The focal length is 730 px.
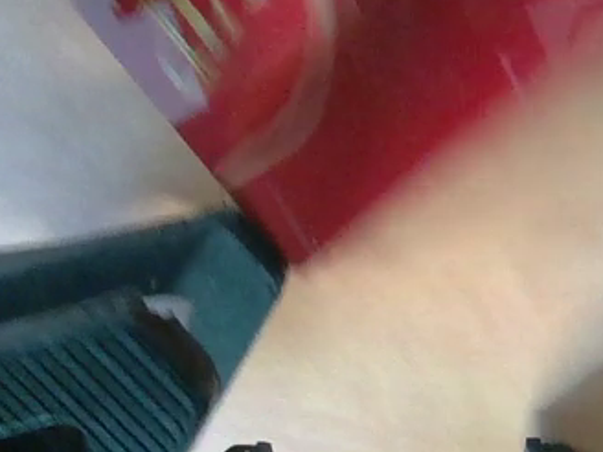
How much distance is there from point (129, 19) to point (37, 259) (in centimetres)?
4.3

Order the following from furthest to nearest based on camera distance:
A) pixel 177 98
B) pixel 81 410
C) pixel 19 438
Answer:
pixel 19 438 → pixel 177 98 → pixel 81 410

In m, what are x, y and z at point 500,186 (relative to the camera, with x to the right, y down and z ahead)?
(0.021, -0.004, 0.073)

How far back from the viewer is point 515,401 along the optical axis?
91 mm

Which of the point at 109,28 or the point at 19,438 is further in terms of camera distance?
the point at 19,438

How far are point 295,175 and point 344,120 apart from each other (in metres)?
0.016

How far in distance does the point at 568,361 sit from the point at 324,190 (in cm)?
3.7

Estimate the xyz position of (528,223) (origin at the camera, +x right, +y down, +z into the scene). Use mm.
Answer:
(24, 0, 73)

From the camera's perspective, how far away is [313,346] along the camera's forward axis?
124 millimetres

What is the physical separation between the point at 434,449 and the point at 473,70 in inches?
2.74

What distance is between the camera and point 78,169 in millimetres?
156

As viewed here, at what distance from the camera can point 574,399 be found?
83 mm

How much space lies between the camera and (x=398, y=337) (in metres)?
0.103

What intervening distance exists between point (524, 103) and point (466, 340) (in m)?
0.038

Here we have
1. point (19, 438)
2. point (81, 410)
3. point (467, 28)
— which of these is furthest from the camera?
point (19, 438)

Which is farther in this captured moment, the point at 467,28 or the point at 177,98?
the point at 177,98

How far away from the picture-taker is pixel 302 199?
0.100 m

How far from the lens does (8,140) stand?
17.8 cm

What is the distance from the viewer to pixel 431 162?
78 mm

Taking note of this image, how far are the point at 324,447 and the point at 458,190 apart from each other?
8.6cm

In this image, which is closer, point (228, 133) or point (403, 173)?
point (403, 173)

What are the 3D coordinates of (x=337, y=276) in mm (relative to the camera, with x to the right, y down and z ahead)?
(5, 7, 106)

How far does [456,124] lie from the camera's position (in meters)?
0.072
